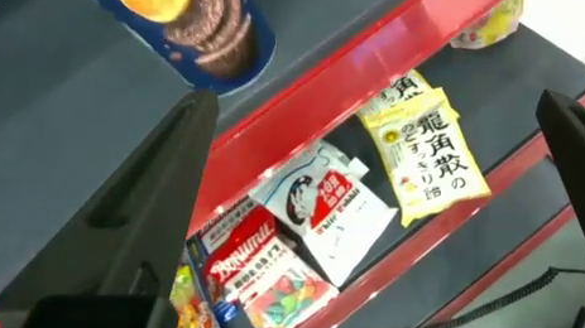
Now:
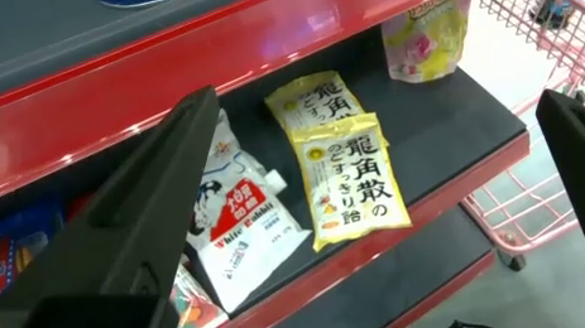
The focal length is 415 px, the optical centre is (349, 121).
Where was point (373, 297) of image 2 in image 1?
[466, 251]
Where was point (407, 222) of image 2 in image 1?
[486, 191]
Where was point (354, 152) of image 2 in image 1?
[426, 129]
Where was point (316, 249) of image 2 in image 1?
[404, 224]
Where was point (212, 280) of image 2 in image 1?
[319, 261]
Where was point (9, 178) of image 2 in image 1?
hidden
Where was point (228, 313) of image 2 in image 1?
[337, 287]
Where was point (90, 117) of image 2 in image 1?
[213, 188]
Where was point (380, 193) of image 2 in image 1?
[457, 166]
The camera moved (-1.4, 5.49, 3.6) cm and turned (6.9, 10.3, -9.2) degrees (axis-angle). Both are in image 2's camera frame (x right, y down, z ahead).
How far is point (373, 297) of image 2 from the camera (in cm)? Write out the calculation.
Same point in image 1: (466, 251)
Lens distortion: small
With the camera's turn undone = (466, 251) rotated by (-6.9, -10.3, 9.2) degrees = (366, 315)
Parallax in y = 315 - 297 = 18 px
Pixels from centre = 315 - 121 = 194 px
Depth = (focal length * move down - pixels from centre * move ahead) / parallax = (415 * 5.49 - 194 * 3.6) / 18 = (2278.35 - 698.4) / 18 = 1579.95 / 18 = 87.8 cm
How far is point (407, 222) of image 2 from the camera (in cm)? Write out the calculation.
Same point in image 1: (486, 191)
Lens distortion: small
With the camera's turn undone = (486, 191) rotated by (-6.9, -10.3, 9.2) degrees = (394, 255)
Parallax in y = 255 - 222 = 33 px
Pixels from centre = 255 - 121 = 134 px
Depth = (focal length * move down - pixels from centre * move ahead) / parallax = (415 * 5.49 - 134 * 3.6) / 33 = (2278.35 - 482.4) / 33 = 1795.95 / 33 = 54.4 cm
